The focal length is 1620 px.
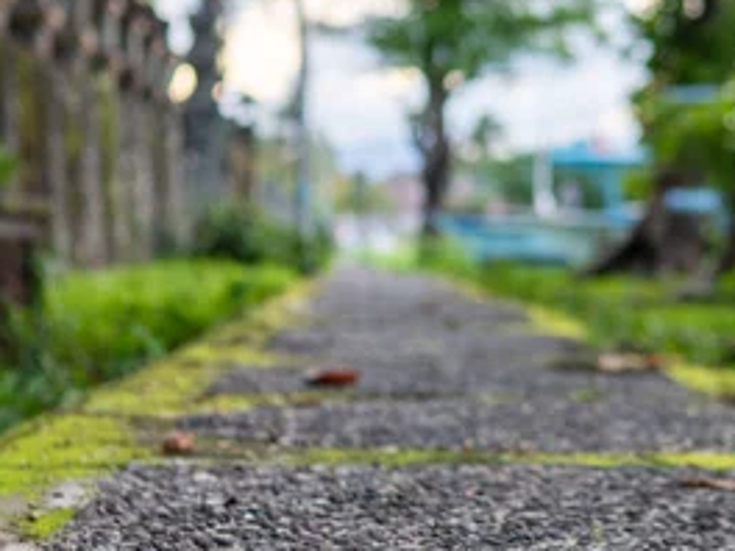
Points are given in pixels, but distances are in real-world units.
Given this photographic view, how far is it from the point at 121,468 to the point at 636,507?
2.61ft

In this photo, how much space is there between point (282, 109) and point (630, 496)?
83.9 feet

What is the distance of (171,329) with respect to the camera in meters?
6.11

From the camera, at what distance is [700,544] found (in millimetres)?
2014

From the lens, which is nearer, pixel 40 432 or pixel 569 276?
pixel 40 432

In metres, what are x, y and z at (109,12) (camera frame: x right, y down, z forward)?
(-2.21, -2.28, 14.23)

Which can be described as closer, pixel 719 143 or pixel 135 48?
pixel 719 143

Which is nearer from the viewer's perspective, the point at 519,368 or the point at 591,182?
the point at 519,368

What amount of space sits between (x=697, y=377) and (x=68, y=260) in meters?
7.31

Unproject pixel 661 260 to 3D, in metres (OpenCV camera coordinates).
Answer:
(2.53, -0.13, 13.81)

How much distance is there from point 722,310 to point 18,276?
4.64 metres

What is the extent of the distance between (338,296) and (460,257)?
42.4ft

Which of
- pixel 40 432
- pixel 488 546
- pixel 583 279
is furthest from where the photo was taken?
pixel 583 279

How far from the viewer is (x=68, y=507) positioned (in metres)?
2.19

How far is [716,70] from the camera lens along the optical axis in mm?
12306

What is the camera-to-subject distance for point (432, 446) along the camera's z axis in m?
2.90

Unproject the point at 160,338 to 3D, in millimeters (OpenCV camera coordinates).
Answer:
(-716, 217, 5737)

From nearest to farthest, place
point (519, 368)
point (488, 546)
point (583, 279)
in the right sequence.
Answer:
point (488, 546)
point (519, 368)
point (583, 279)

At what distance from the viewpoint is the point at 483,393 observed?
3851 mm

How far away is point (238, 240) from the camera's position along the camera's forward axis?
15824mm

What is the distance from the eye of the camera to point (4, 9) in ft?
33.2

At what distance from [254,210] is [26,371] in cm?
1331

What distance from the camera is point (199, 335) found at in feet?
19.9
